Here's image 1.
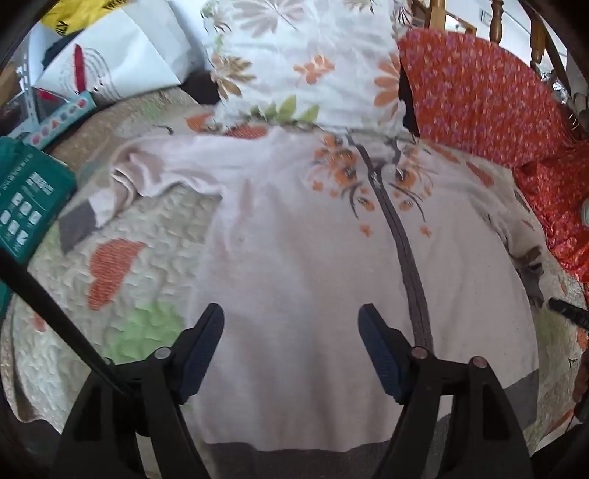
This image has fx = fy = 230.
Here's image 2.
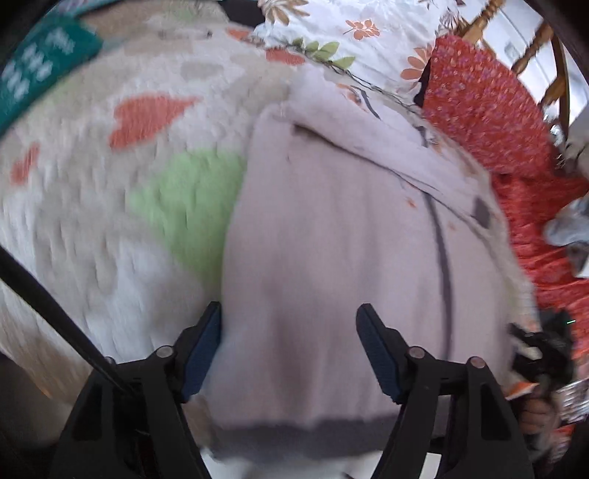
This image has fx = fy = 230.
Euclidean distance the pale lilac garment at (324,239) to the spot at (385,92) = 18.6 inches
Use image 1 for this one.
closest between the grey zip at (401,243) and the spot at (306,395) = the spot at (306,395)
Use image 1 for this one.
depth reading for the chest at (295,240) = 9.6 inches
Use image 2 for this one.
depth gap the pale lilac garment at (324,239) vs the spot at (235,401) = 2.4 inches
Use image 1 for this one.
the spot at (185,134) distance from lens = 14.5 inches
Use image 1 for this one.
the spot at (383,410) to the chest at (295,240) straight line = 7.4 inches
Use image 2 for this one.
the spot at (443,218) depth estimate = 9.7 inches
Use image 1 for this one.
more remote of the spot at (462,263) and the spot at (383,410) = the spot at (462,263)
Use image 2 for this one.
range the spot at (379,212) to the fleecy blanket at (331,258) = 3.4 inches
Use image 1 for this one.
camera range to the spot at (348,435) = 4.8 inches
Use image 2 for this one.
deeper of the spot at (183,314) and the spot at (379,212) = the spot at (379,212)
